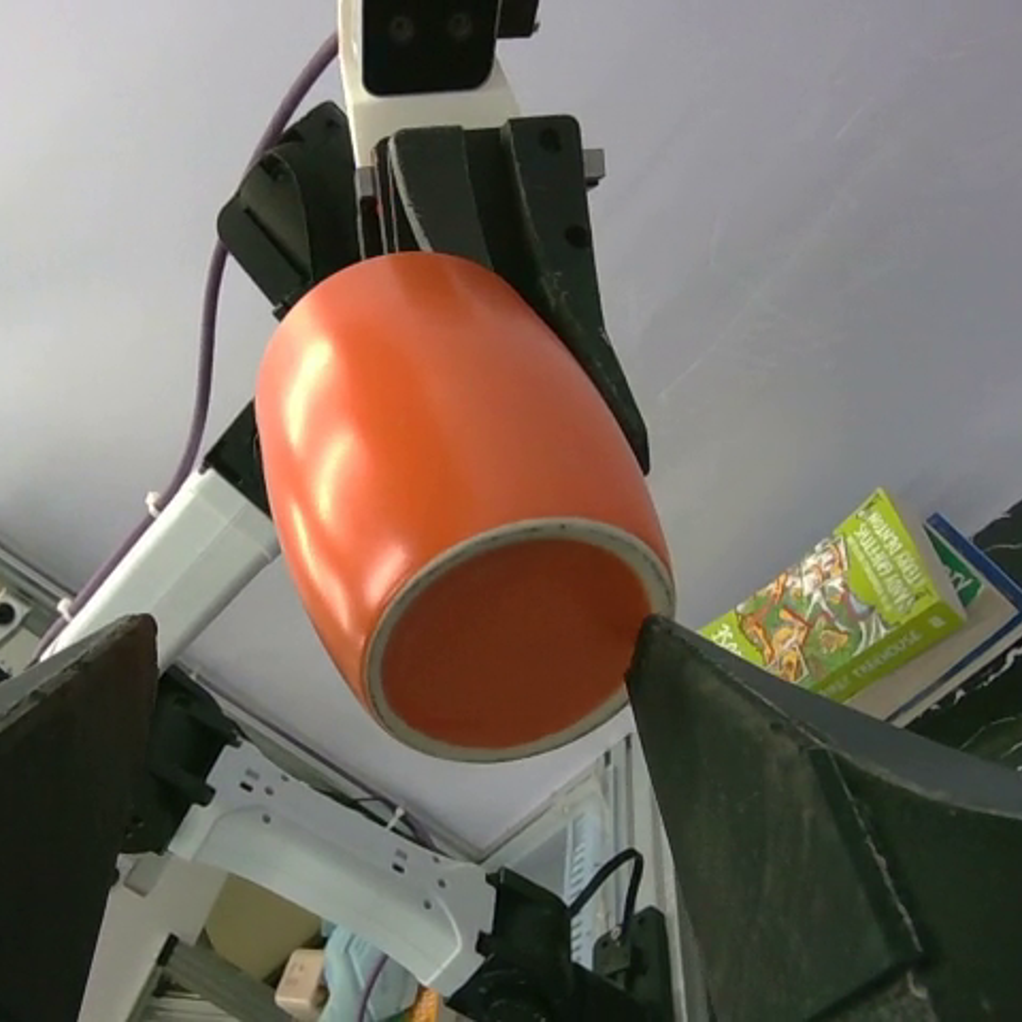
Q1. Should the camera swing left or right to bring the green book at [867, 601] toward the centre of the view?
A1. Right

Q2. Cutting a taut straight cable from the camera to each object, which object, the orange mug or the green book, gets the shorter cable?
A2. The orange mug

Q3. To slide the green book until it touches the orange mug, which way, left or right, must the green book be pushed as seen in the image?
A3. Left

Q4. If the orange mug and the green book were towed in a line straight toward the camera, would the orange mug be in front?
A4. Yes

